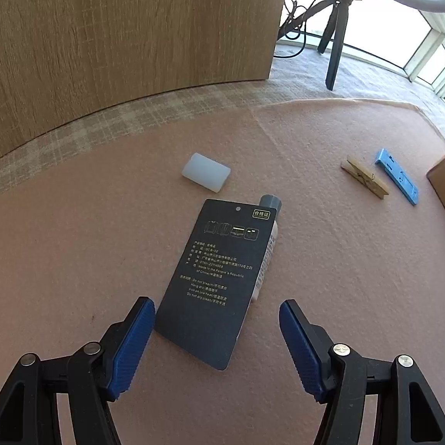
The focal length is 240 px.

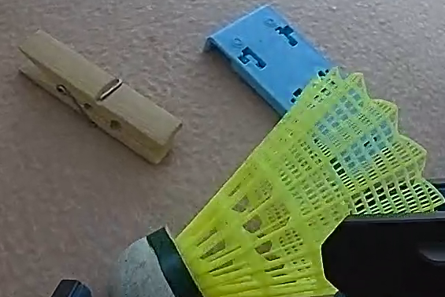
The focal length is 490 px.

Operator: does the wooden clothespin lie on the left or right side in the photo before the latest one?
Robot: Right.
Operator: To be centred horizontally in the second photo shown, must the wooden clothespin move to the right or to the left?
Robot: Right.
